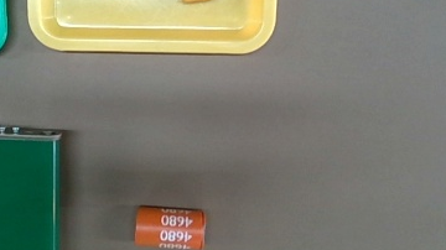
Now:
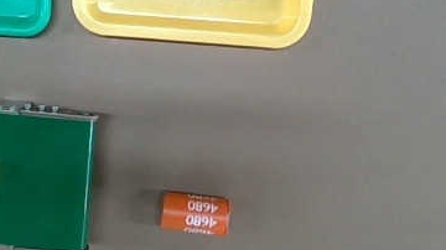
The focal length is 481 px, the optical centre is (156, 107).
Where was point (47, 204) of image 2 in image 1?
[14, 228]
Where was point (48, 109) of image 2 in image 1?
[9, 130]
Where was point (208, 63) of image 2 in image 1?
[174, 73]
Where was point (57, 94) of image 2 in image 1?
[21, 113]
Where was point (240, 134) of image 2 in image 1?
[212, 143]
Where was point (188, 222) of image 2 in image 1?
[163, 237]
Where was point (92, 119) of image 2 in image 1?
[54, 138]
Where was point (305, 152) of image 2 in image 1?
[280, 158]
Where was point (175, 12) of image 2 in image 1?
[136, 23]
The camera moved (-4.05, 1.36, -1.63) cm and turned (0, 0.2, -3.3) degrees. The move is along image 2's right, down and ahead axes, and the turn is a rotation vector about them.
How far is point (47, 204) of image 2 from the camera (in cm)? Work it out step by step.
In image 1: (14, 228)
Lens distortion: small
With the camera's turn undone = (14, 228) rotated by (0, -0.2, 3.3) degrees = (5, 220)
Disparity in x = 5 - 47 = -42 px
Pixels from centre = 5 - 156 = -151 px
Depth = (focal length · move right - pixels from centre · move ahead) / disparity = (481 · (-4.05) - (-151) · (-1.63)) / (-42) = (-1948.05 - 246.13) / (-42) = -2194.18 / (-42) = 52.2 cm
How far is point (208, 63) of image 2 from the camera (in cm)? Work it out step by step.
In image 1: (174, 73)
Lens distortion: small
With the camera's turn undone = (174, 73) rotated by (0, -0.2, 3.3) degrees = (174, 74)
Disparity in x = 174 - 208 = -34 px
Pixels from centre = 174 - 156 = 18 px
Depth = (focal length · move right - pixels from centre · move ahead) / disparity = (481 · (-4.05) - 18 · (-1.63)) / (-34) = (-1948.05 - (-29.34)) / (-34) = -1918.71 / (-34) = 56.4 cm
